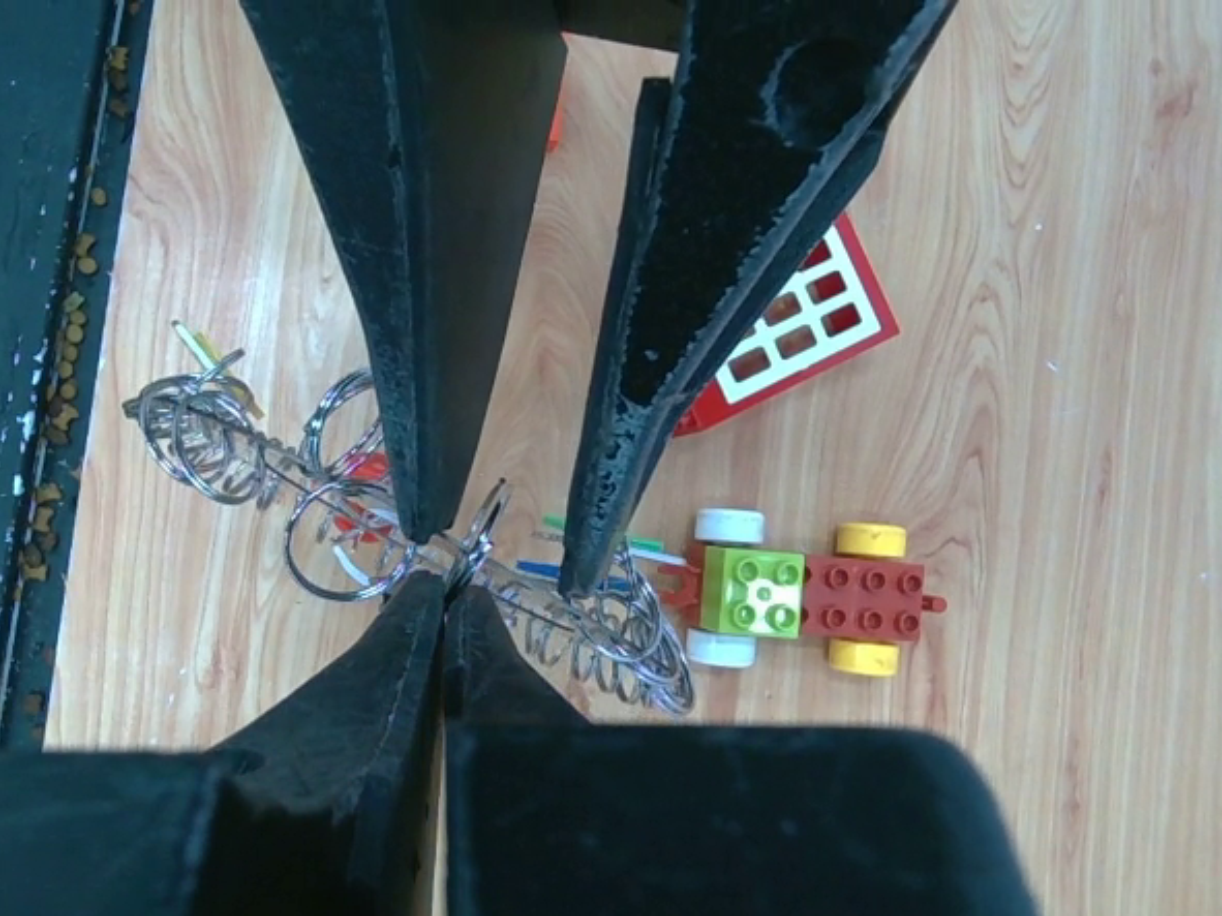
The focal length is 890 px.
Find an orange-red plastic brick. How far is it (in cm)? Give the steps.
Position in the image: (867, 600)
Edges: (870, 638), (876, 560)
Apparent size = √((876 − 870)² + (638 − 560)²) = 78 px
Actual size ≈ 3.1 cm
Distance = focal length × actual size ÷ apparent size = 890 × 3.1 ÷ 78 = 35.4 cm
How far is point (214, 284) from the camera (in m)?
0.345
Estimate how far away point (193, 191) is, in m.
0.345
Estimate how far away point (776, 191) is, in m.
0.077
